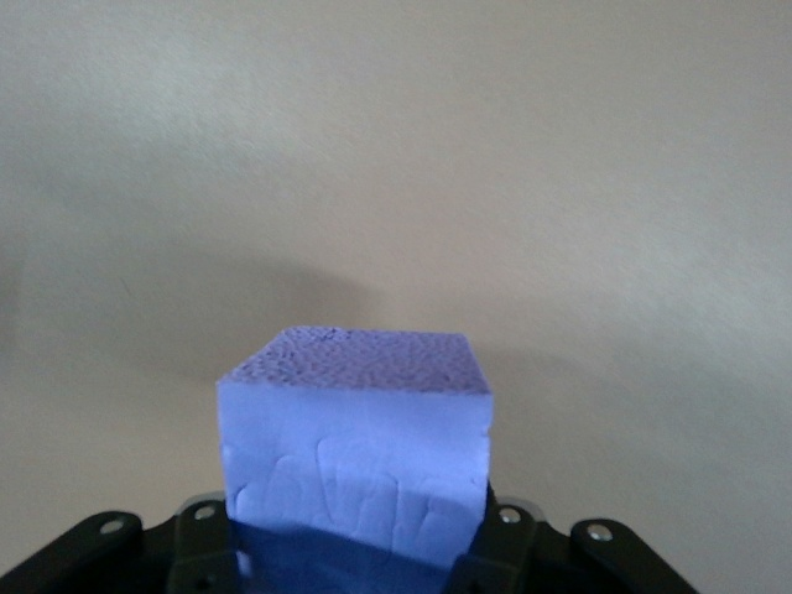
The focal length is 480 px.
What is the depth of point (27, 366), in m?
0.251
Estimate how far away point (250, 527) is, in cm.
11.0
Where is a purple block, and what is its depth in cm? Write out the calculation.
Position in the image: (355, 444)
Edges: (223, 460), (488, 458)
Span in the image = sqrt((488 - 223)^2 + (460 - 458)^2) = 265 px
Actual span ≈ 5.9 cm
Depth = focal length * actual span / span in the image = 480 * 5.9 / 265 = 10.7 cm
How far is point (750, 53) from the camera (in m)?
0.213
